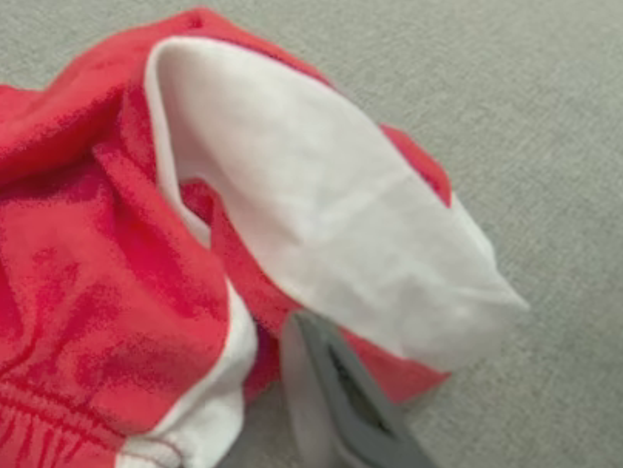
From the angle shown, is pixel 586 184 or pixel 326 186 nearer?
pixel 326 186

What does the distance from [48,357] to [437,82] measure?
243 millimetres

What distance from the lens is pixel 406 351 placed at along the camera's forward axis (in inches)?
5.90

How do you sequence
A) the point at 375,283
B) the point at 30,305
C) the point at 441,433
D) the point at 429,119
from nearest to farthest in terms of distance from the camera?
1. the point at 30,305
2. the point at 375,283
3. the point at 441,433
4. the point at 429,119

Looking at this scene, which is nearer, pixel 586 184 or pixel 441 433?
pixel 441 433

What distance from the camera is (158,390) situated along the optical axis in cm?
11.4

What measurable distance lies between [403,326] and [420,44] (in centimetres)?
22.9

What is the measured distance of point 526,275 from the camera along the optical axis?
0.815 ft

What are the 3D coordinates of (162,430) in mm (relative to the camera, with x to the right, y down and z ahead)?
(-22, 30, 114)

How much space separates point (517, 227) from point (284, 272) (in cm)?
15.3

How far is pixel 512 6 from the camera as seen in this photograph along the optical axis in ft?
1.351

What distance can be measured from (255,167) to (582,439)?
128 mm

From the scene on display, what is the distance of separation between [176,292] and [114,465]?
0.094ft

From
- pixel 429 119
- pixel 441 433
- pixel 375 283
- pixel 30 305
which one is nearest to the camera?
pixel 30 305

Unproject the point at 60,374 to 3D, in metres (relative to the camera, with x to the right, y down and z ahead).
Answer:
(-0.038, 0.021, 0.109)

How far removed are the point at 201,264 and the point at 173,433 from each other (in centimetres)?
2.7

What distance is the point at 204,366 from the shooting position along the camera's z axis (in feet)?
0.377

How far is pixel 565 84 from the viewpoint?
0.357 m

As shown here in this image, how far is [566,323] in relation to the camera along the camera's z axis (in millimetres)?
239

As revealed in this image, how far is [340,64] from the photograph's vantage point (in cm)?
31.4

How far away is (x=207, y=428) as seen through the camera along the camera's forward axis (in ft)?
0.403

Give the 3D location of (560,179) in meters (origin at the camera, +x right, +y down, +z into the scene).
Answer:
(0.084, -0.018, 0.297)
